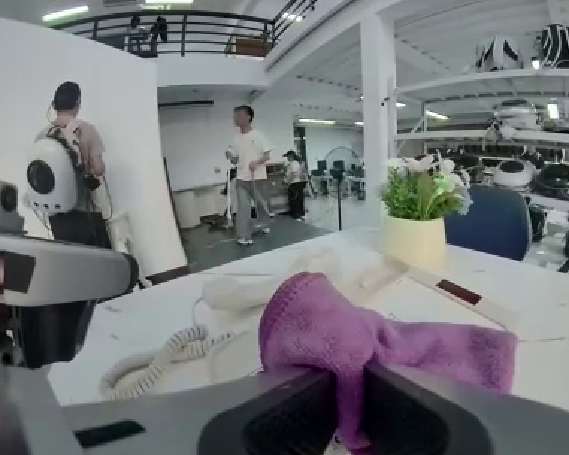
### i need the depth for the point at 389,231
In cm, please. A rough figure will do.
38 centimetres

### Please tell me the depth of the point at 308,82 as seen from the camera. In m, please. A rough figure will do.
4.12 metres

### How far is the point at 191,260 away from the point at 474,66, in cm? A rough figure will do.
348 centimetres

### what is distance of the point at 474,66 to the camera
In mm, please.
1125 millimetres

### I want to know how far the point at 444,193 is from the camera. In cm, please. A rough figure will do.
29 centimetres

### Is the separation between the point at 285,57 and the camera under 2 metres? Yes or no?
no

